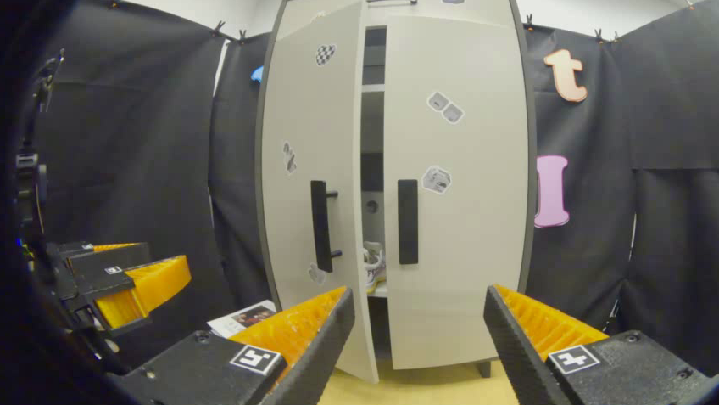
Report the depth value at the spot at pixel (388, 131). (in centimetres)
38.9
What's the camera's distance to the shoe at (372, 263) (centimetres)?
53.6
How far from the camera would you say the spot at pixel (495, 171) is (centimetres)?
39.7
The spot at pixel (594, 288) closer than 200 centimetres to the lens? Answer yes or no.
yes
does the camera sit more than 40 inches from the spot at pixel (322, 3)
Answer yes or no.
no
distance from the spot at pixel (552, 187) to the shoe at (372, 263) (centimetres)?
78.9
